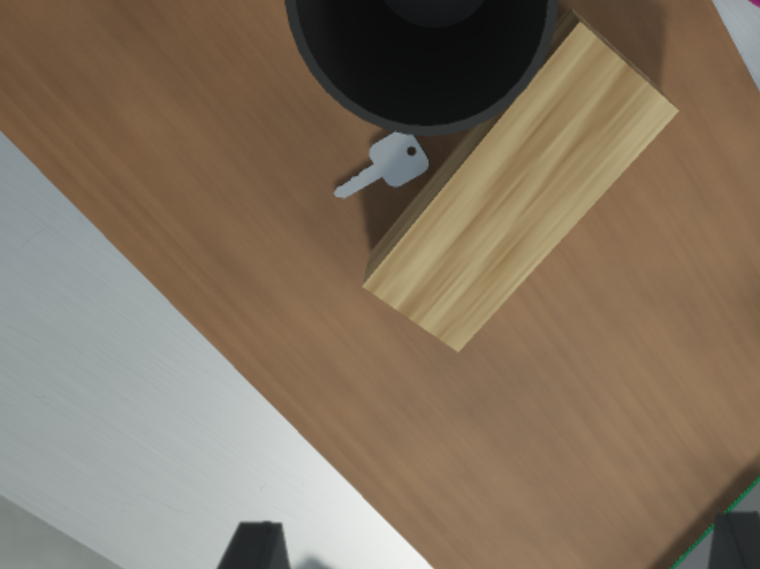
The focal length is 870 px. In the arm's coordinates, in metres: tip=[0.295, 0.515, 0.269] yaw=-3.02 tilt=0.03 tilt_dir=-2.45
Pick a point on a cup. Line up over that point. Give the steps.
Cup: pixel (422, 34)
Spot straight below the gripper: (479, 151)
Offset right in the image ~ -0.019 m
Offset up in the image ~ 0.039 m
Image right, in the arm's axes = (cos(yaw), sin(yaw)) = (cos(-3.02), sin(-3.02)) = (-0.993, -0.121)
Image up, in the arm's axes = (-sin(yaw), cos(yaw)) = (0.121, -0.993)
Move = offset right * image right + offset up * image up = -0.019 * (-0.993, -0.121) + 0.039 * (0.121, -0.993) = (0.024, -0.036) m
Target = tip + move = (0.295, 0.515) + (0.024, -0.036) = (0.319, 0.479) m
Length of the move = sqrt(0.024**2 + (-0.036)**2) = 0.043 m
Lined up already (within 0.02 m)? 0.043 >= 0.02, so no
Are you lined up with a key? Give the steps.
Key: pixel (388, 164)
Spot straight below the gripper: (479, 151)
Offset right in the image ~ -0.037 m
Offset up in the image ~ -0.014 m
Image right, in the arm's axes = (cos(yaw), sin(yaw)) = (cos(-3.02), sin(-3.02)) = (-0.993, -0.121)
Image up, in the arm's axes = (-sin(yaw), cos(yaw)) = (0.121, -0.993)
Move = offset right * image right + offset up * image up = -0.037 * (-0.993, -0.121) + (-0.014) * (0.121, -0.993) = (0.035, 0.018) m
Target = tip + move = (0.295, 0.515) + (0.035, 0.018) = (0.330, 0.533) m
Length of the move = sqrt(0.035**2 + 0.018**2) = 0.039 m
Lined up (within 0.02 m)? 0.039 >= 0.02, so no
